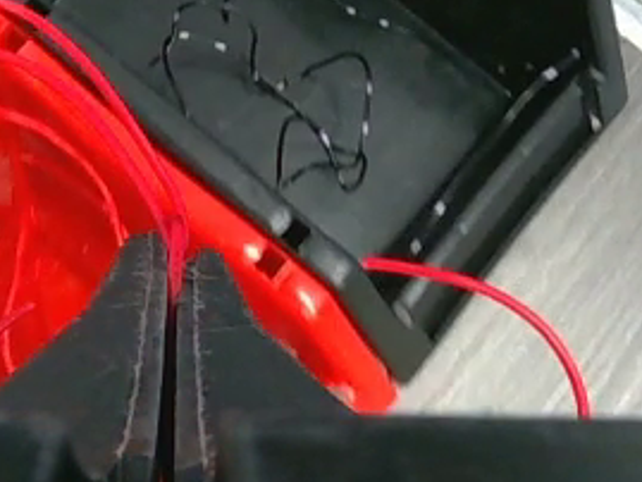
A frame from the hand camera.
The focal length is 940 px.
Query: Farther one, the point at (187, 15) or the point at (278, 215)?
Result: The point at (187, 15).
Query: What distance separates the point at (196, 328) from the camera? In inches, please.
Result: 4.2 inches.
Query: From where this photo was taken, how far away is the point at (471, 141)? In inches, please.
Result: 13.0 inches.
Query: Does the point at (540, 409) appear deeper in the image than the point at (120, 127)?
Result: Yes.
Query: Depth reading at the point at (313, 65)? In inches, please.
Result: 12.7 inches.
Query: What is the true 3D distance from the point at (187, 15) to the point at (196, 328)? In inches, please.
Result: 9.1 inches.
